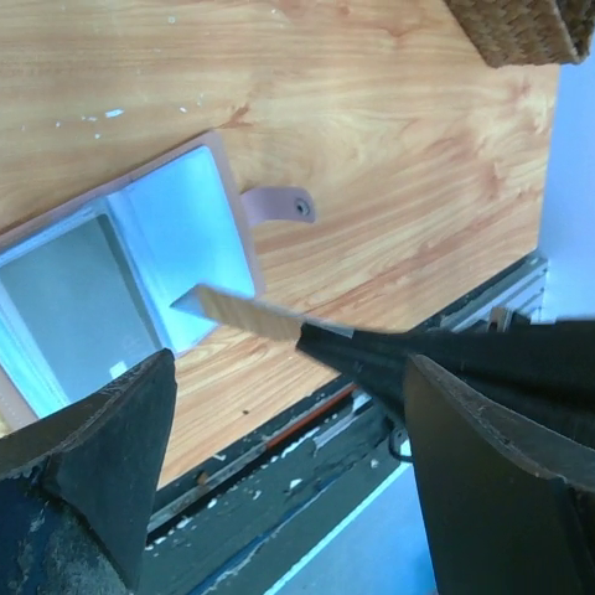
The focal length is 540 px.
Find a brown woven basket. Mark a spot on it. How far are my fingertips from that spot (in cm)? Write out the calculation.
Where the fingertips would meet: at (288, 365), depth ≈ 14.9 cm
Brown woven basket: at (522, 31), depth ≈ 41.8 cm
Ahead = object depth − fingertip depth = 41.8 − 14.9 = 26.9 cm
Right of the fingertips ≈ 18.1 cm
Down from the fingertips ≈ -23.1 cm
Straight-line distance = √(ahead² + right² + down²) = √(26.9² + 18.1² + (-23.1)²) = 39.8 cm
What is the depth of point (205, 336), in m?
0.313
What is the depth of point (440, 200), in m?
0.485
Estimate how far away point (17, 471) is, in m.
0.069
